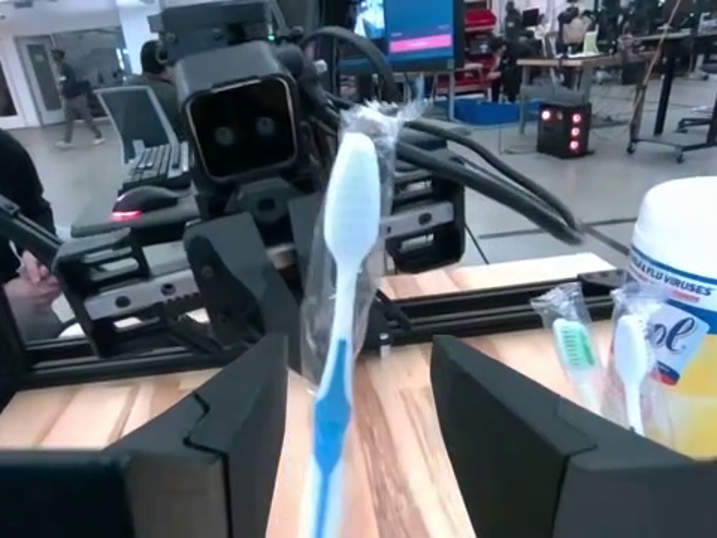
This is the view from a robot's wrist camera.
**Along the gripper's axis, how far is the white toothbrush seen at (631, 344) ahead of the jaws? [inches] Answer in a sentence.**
Moving straight along its axis, the tool tip reaches the level of the white toothbrush seen at (631, 344) after 4.1 in.

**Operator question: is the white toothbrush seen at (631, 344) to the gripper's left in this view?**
no

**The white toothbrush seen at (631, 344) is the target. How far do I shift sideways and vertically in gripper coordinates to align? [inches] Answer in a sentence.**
To line the gripper up with the white toothbrush seen at (631, 344) in its own frame, it should move 5.5 in right and 2.2 in down.

